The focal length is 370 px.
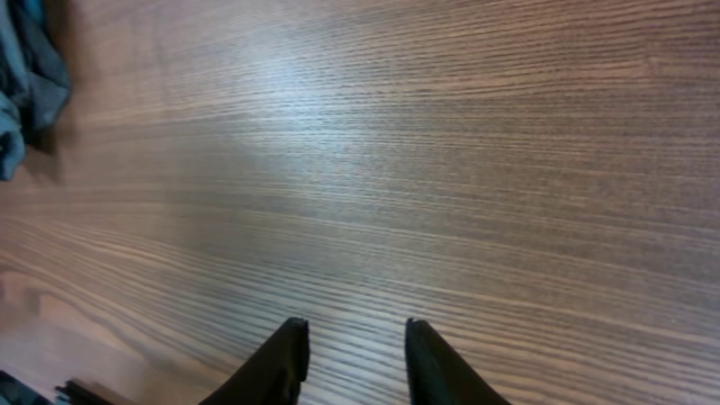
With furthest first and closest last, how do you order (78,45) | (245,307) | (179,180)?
(78,45) > (179,180) > (245,307)

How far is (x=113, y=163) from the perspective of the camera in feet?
1.286

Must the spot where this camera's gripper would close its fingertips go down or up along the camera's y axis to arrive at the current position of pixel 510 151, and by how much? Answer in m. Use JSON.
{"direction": "up", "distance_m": 0.063}

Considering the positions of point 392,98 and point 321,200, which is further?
point 321,200

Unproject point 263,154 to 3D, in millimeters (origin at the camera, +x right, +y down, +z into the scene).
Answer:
(-73, -37, 289)

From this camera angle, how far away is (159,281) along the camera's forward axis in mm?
378

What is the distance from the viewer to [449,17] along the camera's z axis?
0.692ft

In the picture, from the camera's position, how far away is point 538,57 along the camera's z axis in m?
0.192

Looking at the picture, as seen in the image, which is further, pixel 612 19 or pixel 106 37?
pixel 106 37

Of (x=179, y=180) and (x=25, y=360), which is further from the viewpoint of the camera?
(x=25, y=360)

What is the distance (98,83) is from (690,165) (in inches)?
19.50

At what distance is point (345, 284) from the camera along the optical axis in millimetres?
269

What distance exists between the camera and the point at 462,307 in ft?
0.752

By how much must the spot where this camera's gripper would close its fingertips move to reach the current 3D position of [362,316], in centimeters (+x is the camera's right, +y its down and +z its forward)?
(0.5, 4.9, 17.0)

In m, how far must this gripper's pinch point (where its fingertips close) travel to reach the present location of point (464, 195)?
0.146

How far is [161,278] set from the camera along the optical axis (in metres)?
0.376

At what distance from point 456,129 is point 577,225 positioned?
84mm

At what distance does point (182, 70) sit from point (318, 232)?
7.63 inches

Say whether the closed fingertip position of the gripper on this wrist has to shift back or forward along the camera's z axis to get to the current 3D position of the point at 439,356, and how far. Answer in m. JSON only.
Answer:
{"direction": "back", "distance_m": 0.023}

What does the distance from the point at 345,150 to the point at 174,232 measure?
0.684 feet

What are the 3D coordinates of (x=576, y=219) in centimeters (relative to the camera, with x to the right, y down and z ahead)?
(11.8, 1.0, 19.4)

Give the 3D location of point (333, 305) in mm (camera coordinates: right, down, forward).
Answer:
(-17, 79, 276)

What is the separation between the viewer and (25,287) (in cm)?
54.1

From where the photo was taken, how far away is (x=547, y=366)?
0.688 feet

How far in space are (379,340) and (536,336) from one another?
0.103 m

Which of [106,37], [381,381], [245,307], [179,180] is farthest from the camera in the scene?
[106,37]

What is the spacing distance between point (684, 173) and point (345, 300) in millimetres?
210
